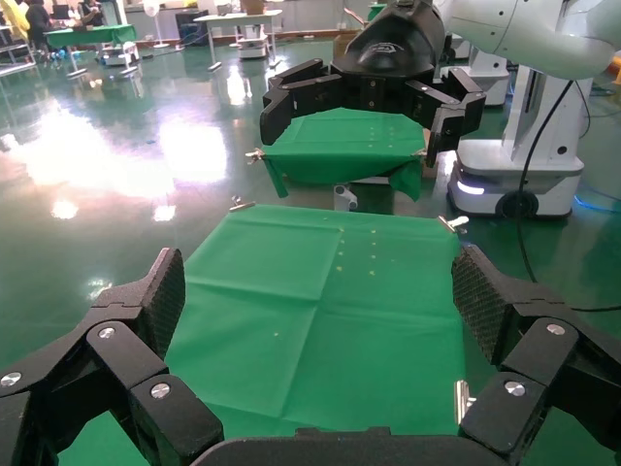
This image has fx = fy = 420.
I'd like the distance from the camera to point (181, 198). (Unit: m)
2.361 m
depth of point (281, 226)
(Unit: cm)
110.4 cm
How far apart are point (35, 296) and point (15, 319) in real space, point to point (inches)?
5.4 in
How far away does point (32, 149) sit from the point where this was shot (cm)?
300.6 cm
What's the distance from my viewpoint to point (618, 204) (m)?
1.936 m
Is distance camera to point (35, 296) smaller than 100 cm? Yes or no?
No
